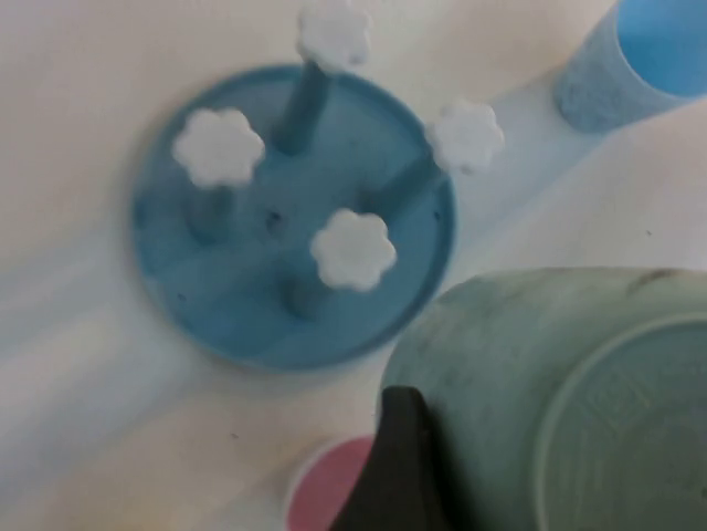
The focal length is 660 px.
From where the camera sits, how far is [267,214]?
42.4 centimetres

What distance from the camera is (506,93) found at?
468 millimetres

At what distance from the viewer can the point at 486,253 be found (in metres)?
0.444

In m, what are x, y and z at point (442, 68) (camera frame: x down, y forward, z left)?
(-0.143, 0.465, -0.064)

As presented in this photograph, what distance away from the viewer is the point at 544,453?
84mm

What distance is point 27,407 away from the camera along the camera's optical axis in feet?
1.265

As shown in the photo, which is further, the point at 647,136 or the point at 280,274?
the point at 647,136

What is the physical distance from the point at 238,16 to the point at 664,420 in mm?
427

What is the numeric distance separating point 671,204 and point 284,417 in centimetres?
30.6

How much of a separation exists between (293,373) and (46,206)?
18.2cm

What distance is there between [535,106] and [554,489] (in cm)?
42.5

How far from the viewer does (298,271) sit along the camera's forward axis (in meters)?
0.420

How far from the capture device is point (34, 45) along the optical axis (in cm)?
43.0

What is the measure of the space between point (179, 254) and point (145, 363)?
0.225 feet

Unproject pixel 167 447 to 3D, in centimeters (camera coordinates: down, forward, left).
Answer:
(10.1, 39.3, 10.7)

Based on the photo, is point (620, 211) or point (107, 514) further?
point (620, 211)

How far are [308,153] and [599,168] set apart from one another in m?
0.204

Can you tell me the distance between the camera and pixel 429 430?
0.097m

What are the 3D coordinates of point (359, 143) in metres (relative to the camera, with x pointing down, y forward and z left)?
(-0.087, 0.442, -0.007)

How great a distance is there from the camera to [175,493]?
389 mm
